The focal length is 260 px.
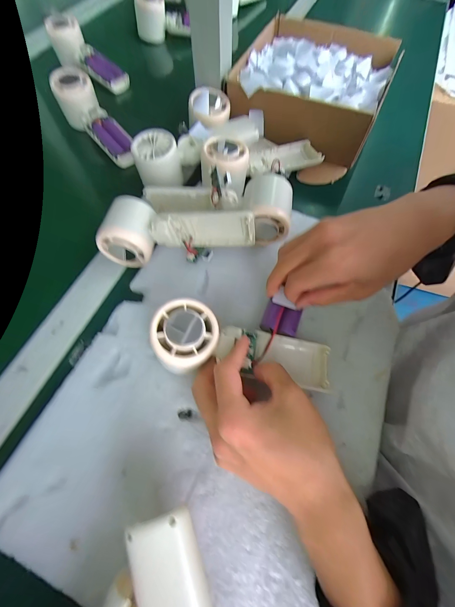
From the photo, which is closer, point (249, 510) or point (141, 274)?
point (249, 510)

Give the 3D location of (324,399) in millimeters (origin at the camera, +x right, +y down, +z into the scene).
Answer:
(91, 89, 239)

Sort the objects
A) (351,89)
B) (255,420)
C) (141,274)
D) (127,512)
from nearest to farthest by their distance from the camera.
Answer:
(255,420), (127,512), (141,274), (351,89)

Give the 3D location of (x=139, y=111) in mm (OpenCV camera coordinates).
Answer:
(-165, -361, 482)

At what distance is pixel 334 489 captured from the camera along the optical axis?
0.16 metres

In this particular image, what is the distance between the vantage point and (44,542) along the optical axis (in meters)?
0.19

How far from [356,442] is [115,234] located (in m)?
0.29

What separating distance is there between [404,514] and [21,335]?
0.72 m

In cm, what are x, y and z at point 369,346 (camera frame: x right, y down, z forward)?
(14.2, 4.3, 25.7)

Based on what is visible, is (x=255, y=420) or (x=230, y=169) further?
(x=230, y=169)

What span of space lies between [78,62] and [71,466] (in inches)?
24.57

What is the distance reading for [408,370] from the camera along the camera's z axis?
26.5 centimetres

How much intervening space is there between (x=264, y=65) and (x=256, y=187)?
0.22 metres

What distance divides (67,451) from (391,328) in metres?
0.32

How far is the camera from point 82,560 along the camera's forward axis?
0.618ft

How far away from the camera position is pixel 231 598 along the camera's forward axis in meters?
0.18

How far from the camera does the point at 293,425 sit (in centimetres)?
17.1

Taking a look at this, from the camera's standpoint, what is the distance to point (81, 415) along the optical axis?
225 millimetres

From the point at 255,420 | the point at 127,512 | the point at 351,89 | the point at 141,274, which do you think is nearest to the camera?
the point at 255,420

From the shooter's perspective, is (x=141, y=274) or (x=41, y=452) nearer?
(x=41, y=452)

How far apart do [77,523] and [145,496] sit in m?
0.05

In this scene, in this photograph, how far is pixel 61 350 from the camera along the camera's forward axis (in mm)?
262

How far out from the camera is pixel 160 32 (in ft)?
1.73
